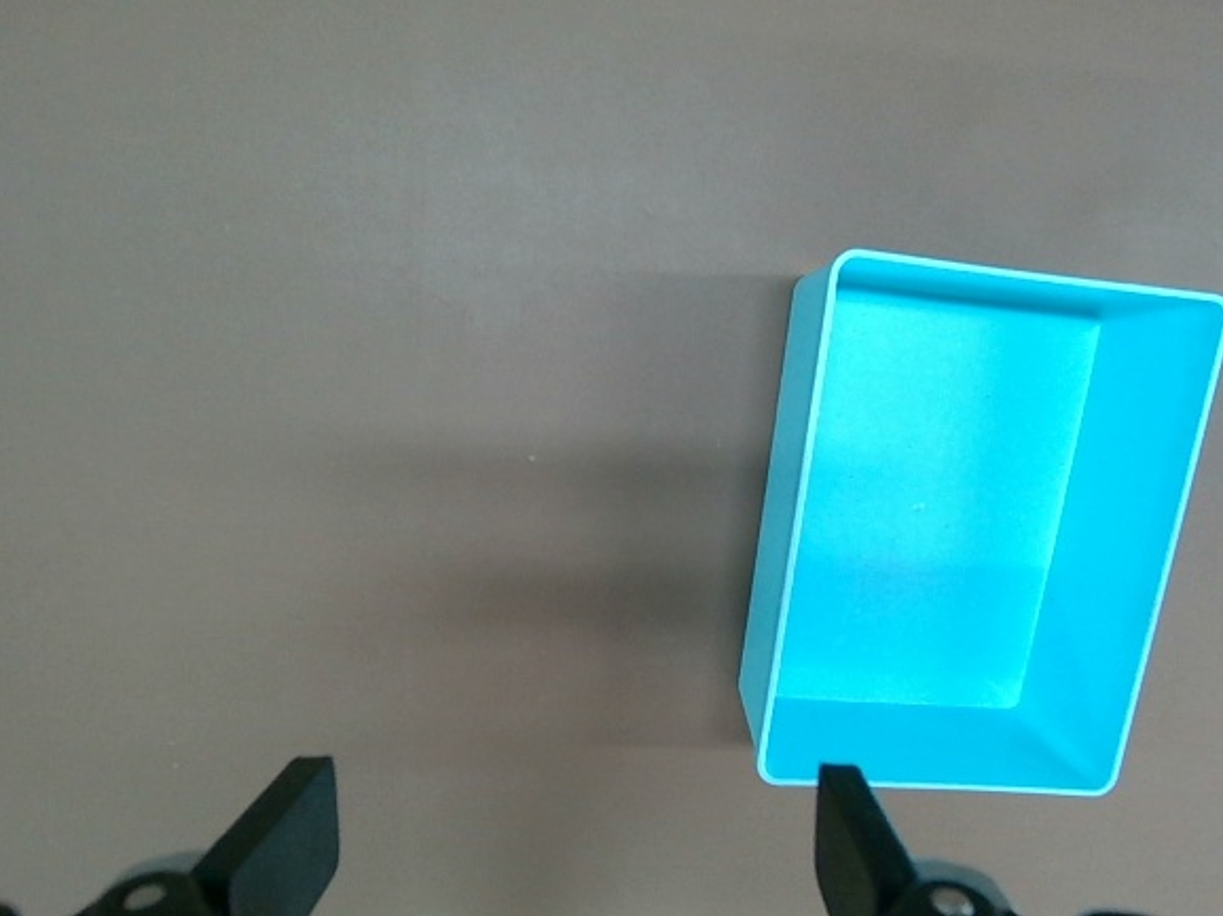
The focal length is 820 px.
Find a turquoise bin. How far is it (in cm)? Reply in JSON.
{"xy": [987, 430], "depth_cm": 56.9}
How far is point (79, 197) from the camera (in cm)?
48.8
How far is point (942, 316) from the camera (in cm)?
54.9
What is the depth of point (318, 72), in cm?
48.6
